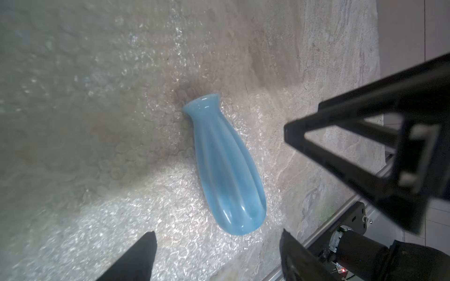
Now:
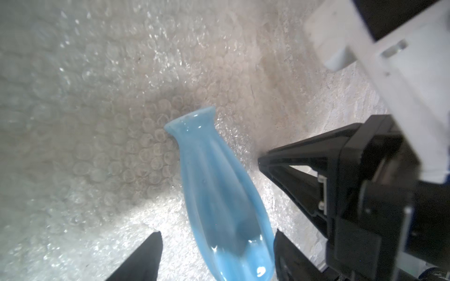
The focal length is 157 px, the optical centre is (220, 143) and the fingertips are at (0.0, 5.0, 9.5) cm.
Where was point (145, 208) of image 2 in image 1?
[165, 173]
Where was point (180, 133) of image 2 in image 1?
[194, 111]
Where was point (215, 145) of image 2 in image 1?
[221, 121]
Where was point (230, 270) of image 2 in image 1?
[232, 213]
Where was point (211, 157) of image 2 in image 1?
[219, 130]
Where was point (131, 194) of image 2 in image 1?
[156, 160]
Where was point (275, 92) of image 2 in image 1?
[264, 90]
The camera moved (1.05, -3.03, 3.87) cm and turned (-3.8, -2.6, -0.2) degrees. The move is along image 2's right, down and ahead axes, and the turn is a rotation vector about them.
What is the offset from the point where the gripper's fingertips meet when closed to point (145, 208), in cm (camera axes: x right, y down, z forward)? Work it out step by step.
In image 1: (165, 173)
Lens distortion: small
Without the rotation = (165, 173) rotated by (3.8, 2.6, 0.2) degrees = (173, 162)
Disparity in y = 162 - 208 = -46 px
Pixels from centre = 162 - 143 = 19 px
Depth = (focal length * move down - pixels from centre * move ahead) / disparity = (157 * (-3.03) - 19 * 3.87) / (-46) = (-475.71 - 73.53) / (-46) = -549.24 / (-46) = 11.9 cm
Right of the camera ≈ -5.7 cm
Down from the camera ≈ 4.7 cm
From the fingertips = (right, down, depth) - fingertips = (-5.7, 4.7, 11.9) - (0.0, 5.0, 9.5) = (-5.7, -0.3, 2.4) cm
Between the fingers? no
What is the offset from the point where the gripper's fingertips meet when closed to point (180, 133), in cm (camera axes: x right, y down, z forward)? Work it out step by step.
In image 1: (194, 111)
Lens distortion: small, but non-square pixels can throw off triangulation
Estimated depth ≈ 11.8 cm
Right of the camera = (x - centre x) * depth / focal length = (180 - 220) * 11.8 / 157 = -3.0 cm
Down from the camera = (y - centre y) * depth / focal length = (133 - 143) * 11.8 / 157 = -0.8 cm
From the fingertips = (right, down, depth) - fingertips = (-3.0, -0.8, 11.8) - (0.0, 5.0, 9.5) = (-3.0, -5.8, 2.3) cm
Between the fingers? no
